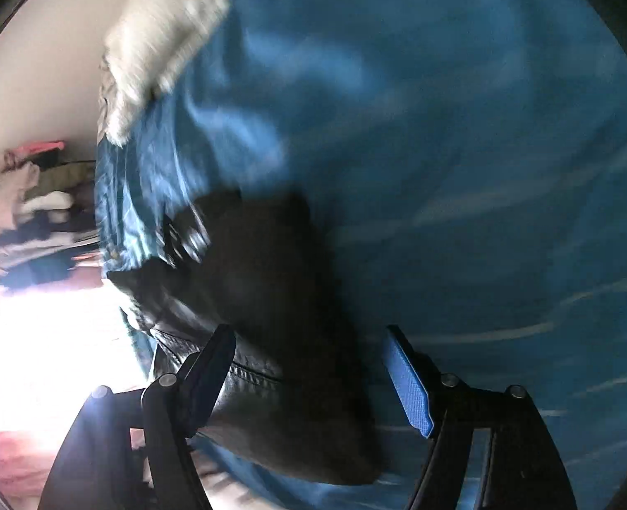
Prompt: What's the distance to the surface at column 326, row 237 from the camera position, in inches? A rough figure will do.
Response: 6 in

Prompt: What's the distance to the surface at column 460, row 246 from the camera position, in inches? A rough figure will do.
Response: 4 in

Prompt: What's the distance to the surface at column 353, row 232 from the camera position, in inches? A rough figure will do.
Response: 6 in

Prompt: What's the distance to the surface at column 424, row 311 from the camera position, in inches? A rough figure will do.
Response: 5 in

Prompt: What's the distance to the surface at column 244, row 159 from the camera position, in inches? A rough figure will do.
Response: 7 in

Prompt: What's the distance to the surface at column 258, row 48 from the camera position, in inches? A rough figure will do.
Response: 6 in

